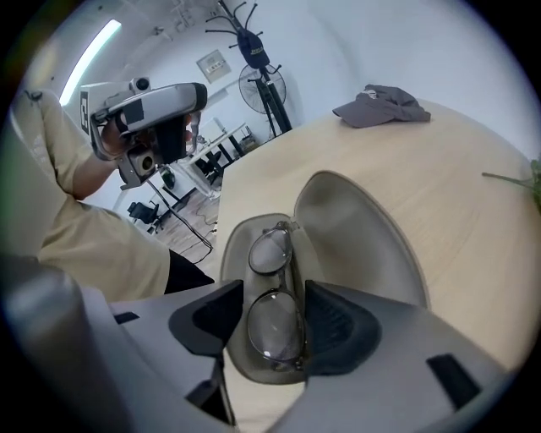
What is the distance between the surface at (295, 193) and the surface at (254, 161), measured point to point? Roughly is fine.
25cm.
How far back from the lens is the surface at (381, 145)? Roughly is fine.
20cm.
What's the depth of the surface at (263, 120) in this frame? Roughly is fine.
245cm.
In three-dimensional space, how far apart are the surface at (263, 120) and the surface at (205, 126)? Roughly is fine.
135cm.
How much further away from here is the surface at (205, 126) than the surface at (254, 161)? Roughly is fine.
127cm.
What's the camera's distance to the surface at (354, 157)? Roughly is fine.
21cm.
